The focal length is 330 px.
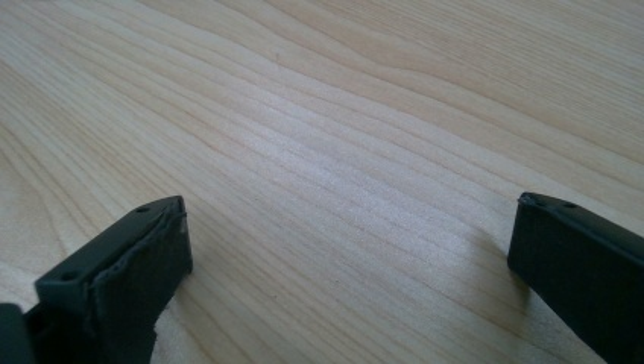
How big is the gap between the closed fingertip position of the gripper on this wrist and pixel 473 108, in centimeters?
6.0

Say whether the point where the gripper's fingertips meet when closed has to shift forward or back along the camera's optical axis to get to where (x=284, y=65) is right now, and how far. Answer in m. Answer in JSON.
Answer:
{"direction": "forward", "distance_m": 0.020}

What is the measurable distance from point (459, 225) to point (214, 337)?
0.080 metres

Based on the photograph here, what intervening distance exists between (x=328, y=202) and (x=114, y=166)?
0.075 meters

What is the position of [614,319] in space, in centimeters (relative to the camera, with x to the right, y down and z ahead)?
(5.4, 2.5, 6.0)

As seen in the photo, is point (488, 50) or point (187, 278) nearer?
point (187, 278)

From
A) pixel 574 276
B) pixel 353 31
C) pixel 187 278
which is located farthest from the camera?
pixel 353 31

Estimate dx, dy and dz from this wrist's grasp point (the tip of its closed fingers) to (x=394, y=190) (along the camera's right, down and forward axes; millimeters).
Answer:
(15, -4, -3)

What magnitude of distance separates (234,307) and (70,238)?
5.7cm

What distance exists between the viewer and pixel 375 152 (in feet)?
0.377

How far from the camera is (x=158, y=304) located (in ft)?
0.230

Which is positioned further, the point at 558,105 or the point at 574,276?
the point at 558,105

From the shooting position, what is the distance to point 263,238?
0.102 meters

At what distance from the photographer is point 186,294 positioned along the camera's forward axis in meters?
0.095

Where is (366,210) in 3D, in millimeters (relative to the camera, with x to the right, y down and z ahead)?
(15, 9, 106)

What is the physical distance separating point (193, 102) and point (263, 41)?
0.040 meters

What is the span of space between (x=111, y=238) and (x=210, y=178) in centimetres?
5.0

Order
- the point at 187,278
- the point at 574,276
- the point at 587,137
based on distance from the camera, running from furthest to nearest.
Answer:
the point at 587,137, the point at 187,278, the point at 574,276

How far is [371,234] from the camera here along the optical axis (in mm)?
103

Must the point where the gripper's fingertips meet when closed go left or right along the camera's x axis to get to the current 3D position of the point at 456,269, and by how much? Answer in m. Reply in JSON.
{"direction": "right", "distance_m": 0.031}

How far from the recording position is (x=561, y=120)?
0.121 metres

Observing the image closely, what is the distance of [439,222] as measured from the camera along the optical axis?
10.4 centimetres

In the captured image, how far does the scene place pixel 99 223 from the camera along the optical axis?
10.4 cm

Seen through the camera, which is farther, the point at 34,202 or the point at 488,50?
the point at 488,50

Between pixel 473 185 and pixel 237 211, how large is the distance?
0.078m

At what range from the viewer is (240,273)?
0.320ft

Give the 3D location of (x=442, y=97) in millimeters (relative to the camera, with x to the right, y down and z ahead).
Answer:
(46, -32, 125)
